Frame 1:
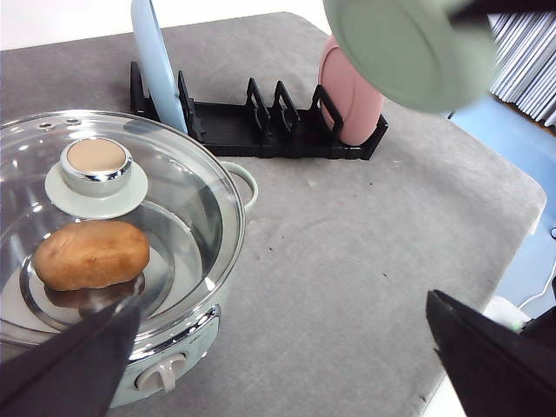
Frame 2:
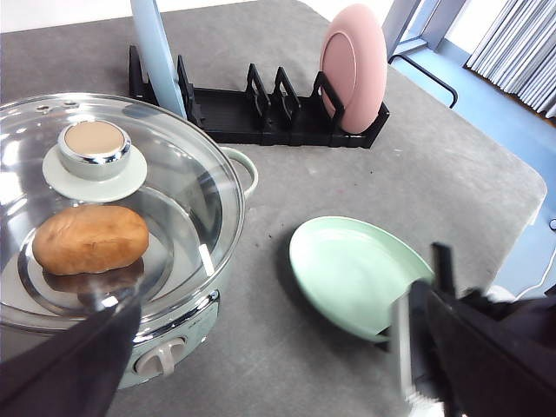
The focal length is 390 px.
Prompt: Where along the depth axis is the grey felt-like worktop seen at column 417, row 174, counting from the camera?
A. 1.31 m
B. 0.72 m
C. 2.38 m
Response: B

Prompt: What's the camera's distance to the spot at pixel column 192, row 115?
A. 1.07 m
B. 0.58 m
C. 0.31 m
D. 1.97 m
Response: B

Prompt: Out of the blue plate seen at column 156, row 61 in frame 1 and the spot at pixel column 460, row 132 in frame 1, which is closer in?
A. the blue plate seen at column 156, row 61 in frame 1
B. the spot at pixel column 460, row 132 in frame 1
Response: A

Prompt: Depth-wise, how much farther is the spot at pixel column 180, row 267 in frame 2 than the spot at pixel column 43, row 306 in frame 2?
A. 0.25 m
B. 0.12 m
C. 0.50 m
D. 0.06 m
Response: D

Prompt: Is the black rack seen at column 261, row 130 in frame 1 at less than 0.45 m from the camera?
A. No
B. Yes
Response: A

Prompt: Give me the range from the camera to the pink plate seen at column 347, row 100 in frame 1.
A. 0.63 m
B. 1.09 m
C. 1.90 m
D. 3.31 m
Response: A

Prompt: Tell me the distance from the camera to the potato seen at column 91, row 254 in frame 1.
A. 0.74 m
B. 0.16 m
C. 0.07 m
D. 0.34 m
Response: D

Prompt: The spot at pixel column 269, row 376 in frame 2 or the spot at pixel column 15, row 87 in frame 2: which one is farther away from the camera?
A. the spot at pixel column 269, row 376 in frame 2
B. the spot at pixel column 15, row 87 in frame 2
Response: B

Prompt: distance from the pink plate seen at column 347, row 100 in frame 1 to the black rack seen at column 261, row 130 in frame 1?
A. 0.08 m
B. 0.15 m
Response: B

